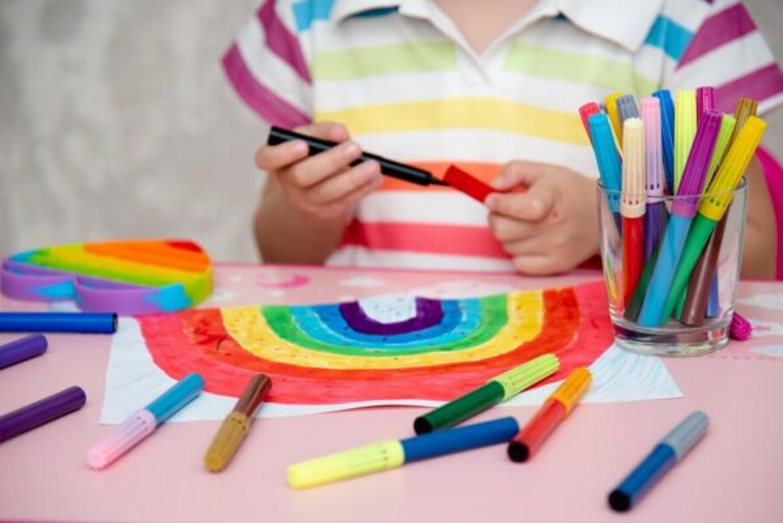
Taking depth into account, the red marker at (633, 204) and the green marker at (714, 205) are 4.4 centimeters apart.
The yellow marker at (400, 453) lies at roughly 74.3 centimeters from the camera.
A straight line from the yellow marker at (400, 453) to the black marker at (383, 162) would be 35.5 centimeters long.
